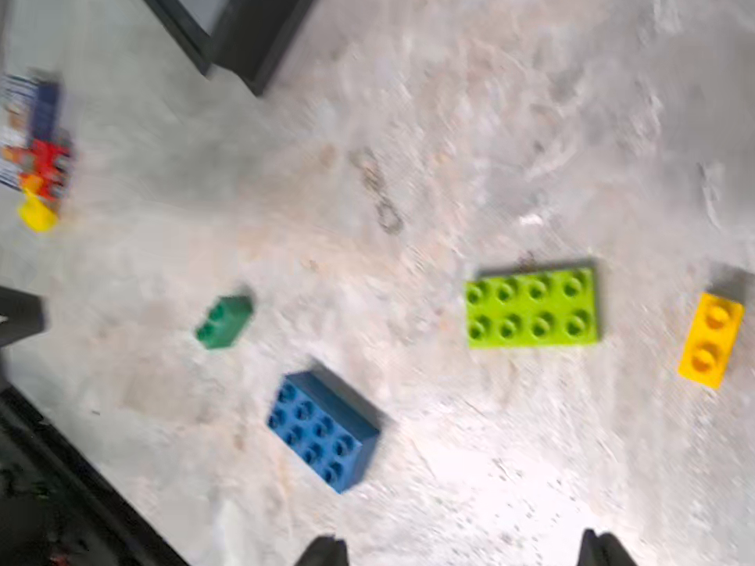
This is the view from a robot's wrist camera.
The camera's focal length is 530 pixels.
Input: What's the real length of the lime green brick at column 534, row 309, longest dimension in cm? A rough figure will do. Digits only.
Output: 6
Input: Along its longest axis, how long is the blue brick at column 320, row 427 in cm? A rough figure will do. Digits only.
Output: 6
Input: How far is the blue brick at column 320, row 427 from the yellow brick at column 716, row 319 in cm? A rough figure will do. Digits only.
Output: 20
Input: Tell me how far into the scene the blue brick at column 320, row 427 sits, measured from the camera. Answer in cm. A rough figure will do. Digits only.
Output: 28
